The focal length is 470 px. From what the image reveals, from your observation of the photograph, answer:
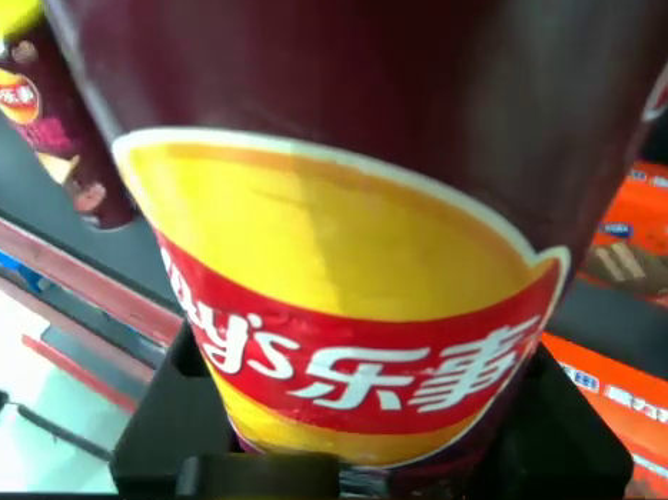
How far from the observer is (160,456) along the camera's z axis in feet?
0.239

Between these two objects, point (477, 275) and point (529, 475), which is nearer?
point (477, 275)

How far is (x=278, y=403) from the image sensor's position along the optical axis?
0.063 m

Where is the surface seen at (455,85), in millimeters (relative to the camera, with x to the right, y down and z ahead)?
(9, -12, 36)

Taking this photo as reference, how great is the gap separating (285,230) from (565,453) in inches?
2.45

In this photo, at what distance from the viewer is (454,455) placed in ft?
0.244

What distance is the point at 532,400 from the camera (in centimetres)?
8.4

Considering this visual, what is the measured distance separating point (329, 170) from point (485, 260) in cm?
1.9

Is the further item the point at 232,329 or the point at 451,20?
the point at 232,329

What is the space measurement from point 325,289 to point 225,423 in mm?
44

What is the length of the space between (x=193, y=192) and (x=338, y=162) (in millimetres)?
15

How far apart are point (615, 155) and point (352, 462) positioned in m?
0.054

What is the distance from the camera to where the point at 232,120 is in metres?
0.038

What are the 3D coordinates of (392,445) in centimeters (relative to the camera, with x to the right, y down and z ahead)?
(0.8, 2.8, 6.7)

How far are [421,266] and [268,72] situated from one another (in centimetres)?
2.3

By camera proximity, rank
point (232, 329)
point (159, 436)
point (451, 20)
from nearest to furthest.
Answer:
point (451, 20), point (232, 329), point (159, 436)

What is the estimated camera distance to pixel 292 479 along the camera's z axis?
2.63 inches

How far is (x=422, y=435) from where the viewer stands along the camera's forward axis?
67 mm

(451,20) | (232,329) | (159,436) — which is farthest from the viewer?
(159,436)

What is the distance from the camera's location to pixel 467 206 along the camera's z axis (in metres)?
0.043

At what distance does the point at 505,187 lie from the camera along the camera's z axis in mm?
42

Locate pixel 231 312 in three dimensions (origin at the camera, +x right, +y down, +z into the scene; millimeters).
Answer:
(-12, 7, 54)

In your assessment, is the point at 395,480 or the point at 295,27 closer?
the point at 295,27
